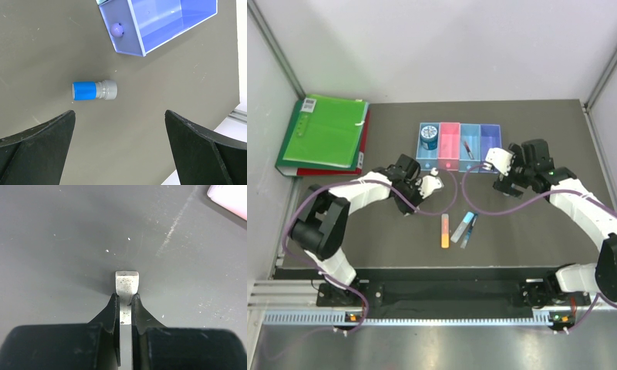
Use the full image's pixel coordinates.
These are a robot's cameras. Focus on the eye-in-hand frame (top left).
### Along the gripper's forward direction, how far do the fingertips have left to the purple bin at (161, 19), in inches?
about 8.0in

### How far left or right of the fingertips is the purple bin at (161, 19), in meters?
right 0.075m

